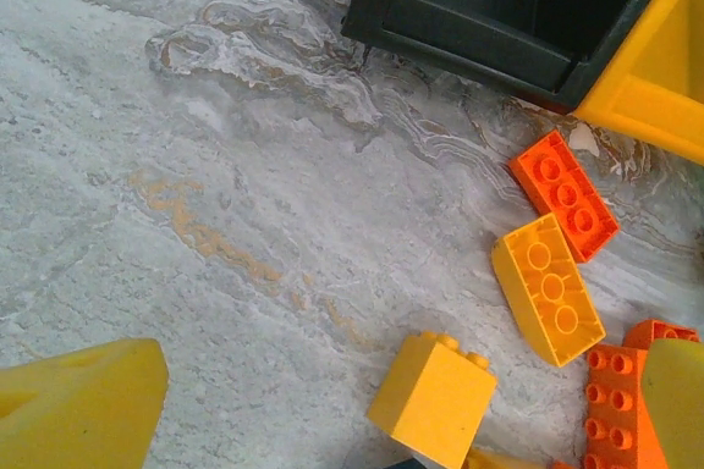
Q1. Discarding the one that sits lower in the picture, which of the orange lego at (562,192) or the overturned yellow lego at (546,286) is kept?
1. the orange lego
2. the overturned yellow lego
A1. 1.

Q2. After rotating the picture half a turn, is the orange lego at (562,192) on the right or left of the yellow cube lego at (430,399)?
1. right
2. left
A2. 2.

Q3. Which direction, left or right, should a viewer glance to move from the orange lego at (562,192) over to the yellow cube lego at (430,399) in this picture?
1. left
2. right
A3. 1.

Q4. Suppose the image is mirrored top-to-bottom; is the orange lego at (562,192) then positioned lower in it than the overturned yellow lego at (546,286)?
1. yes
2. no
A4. 1.

